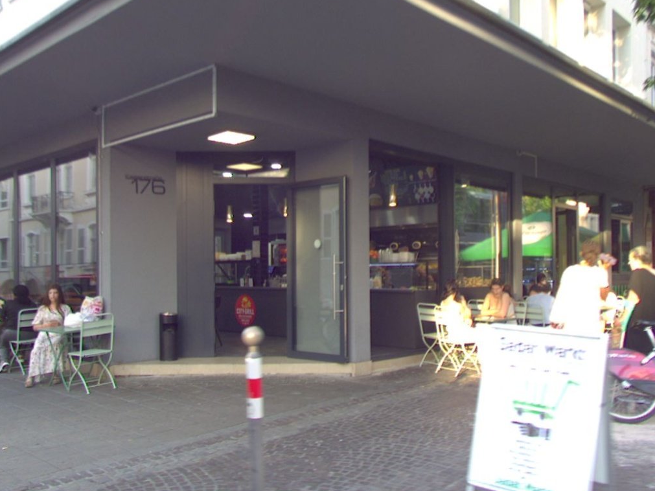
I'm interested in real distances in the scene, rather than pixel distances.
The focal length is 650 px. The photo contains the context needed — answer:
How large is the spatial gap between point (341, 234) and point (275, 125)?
1627 millimetres

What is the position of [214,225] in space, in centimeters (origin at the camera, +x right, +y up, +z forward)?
(-156, 27, 888)

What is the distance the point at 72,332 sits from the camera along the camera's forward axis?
7790mm

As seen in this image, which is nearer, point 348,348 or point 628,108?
point 348,348

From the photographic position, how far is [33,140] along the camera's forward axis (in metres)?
9.72

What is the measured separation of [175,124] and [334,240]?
8.38 ft

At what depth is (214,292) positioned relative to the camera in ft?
29.1

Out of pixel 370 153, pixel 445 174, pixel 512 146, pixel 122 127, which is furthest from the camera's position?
pixel 512 146

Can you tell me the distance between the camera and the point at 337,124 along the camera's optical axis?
8064mm

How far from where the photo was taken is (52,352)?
7882mm

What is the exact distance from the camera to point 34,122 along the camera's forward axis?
30.0ft

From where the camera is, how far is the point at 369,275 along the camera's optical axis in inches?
330

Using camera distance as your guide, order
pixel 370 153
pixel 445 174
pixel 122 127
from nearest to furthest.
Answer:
pixel 122 127
pixel 370 153
pixel 445 174

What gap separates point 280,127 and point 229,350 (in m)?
3.87

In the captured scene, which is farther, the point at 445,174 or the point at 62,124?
the point at 445,174

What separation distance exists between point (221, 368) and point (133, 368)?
1.10 metres

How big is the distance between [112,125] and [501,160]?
21.2 ft

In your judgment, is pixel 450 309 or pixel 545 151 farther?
pixel 545 151

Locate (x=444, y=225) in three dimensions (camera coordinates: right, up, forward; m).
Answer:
(2.19, 0.35, 12.18)

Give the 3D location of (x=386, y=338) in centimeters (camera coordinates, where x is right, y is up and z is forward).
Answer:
(92, -142, 1012)

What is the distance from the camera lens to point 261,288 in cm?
1224

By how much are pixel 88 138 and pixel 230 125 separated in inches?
90.7

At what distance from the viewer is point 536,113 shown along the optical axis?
907 centimetres
